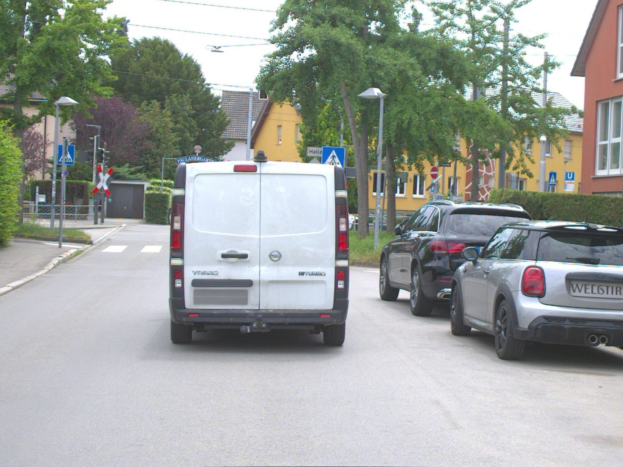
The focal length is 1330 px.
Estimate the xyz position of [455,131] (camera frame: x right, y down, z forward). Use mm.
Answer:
(4449, -3131, 41306)

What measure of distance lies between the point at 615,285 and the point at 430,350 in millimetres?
2133

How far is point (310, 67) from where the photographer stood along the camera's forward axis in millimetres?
34277

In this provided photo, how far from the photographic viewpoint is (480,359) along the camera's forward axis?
13.5 m

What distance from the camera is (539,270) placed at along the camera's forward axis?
43.3 ft

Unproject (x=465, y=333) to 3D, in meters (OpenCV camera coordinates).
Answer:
(1.85, 1.19, 15.97)

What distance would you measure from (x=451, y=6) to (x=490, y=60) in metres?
4.29

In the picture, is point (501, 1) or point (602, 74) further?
point (501, 1)

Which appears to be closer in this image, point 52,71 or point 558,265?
point 558,265

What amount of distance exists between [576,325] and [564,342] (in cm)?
20

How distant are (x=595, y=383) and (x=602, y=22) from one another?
95.1 feet

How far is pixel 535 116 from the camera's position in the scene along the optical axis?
53274mm

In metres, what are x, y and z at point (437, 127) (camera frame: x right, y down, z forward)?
(3.95, -3.30, 41.82)

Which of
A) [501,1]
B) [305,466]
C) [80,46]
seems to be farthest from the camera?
[501,1]

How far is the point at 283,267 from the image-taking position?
13055 millimetres

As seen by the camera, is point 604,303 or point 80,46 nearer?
point 604,303

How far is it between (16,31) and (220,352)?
30.5 meters

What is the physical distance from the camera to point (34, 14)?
4220 centimetres

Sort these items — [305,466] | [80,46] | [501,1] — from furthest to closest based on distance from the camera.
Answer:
1. [501,1]
2. [80,46]
3. [305,466]

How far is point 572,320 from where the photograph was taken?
1303cm

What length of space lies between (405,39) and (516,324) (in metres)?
29.8

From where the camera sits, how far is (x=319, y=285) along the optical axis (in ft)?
43.0

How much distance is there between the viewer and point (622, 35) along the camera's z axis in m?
38.6
